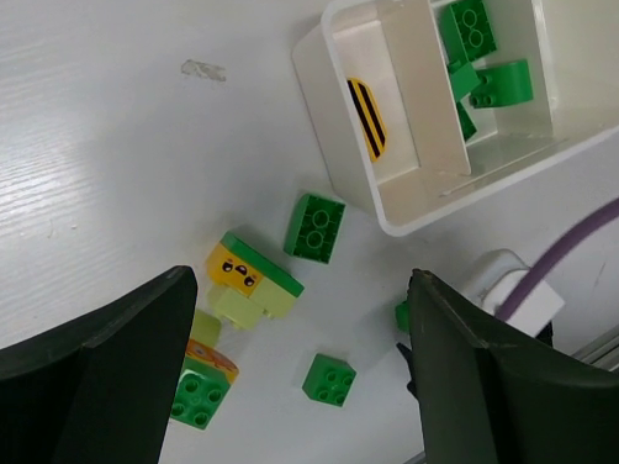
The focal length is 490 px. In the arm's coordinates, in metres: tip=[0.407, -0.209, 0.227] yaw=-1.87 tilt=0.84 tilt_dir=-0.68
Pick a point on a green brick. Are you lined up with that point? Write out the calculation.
Green brick: at (317, 217)
Where the gripper would land if it went straight down: (191, 214)
Gap right in the image ≈ 0.090 m
Gap up in the image ≈ -0.004 m
Image right, in the arm's axes = (cos(yaw), sin(yaw)) = (cos(-1.87), sin(-1.87)) = (-0.295, -0.956)
Image up, in the arm's axes = (-sin(yaw), cos(yaw)) = (0.956, -0.295)
Move = gap right * image right + gap up * image up = 0.090 * (-0.295, -0.956) + (-0.004) * (0.956, -0.295) = (-0.030, -0.085) m
New position = tip + move = (0.407, -0.209) + (-0.030, -0.085) = (0.377, -0.294) m
Distance to move = sqrt((-0.030)^2 + (-0.085)^2) = 0.090 m
Lined up (within 0.02 m)? 0.090 >= 0.02, so no
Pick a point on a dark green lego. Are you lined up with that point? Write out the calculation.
Dark green lego: at (331, 375)
Where the gripper would land if it went straight down: (191, 214)
Gap right in the image ≈ 0.104 m
Gap up in the image ≈ -0.131 m
Image right, in the arm's axes = (cos(yaw), sin(yaw)) = (cos(-1.87), sin(-1.87)) = (-0.295, -0.956)
Image up, in the arm's axes = (-sin(yaw), cos(yaw)) = (0.956, -0.295)
Move = gap right * image right + gap up * image up = 0.104 * (-0.295, -0.956) + (-0.131) * (0.956, -0.295) = (-0.156, -0.061) m
New position = tip + move = (0.407, -0.209) + (-0.156, -0.061) = (0.251, -0.270) m
Distance to move = sqrt((-0.156)^2 + (-0.061)^2) = 0.168 m
Lined up (within 0.02 m)? 0.168 >= 0.02, so no
